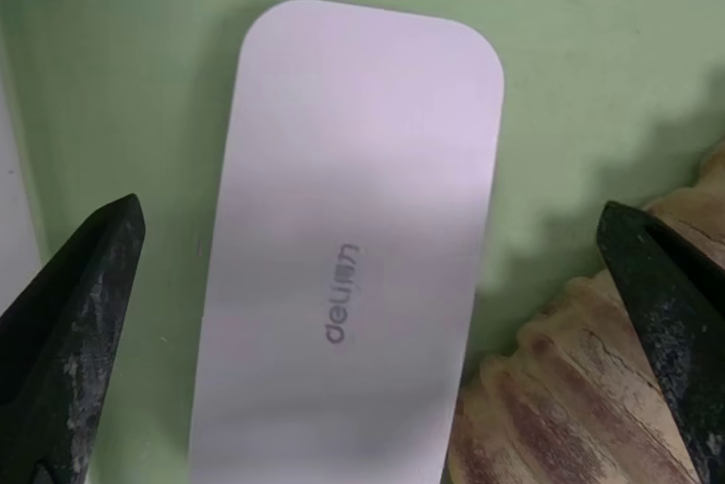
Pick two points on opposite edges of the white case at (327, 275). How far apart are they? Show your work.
Real size: about 6.2 cm
Endpoints: (209, 258), (473, 297)
Size in the image = sqrt((473 - 209)^2 + (297 - 258)^2) = 267 px
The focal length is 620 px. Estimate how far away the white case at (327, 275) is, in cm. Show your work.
Distance from the camera = focal length * real size / size in the image = 620 * 6.2 / 267 = 14.4 cm
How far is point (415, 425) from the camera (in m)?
0.14
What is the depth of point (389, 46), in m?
0.14
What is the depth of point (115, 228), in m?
0.11
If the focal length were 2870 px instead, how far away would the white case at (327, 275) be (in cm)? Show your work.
Distance from the camera = focal length * real size / size in the image = 2870 * 6.2 / 267 = 66.6 cm
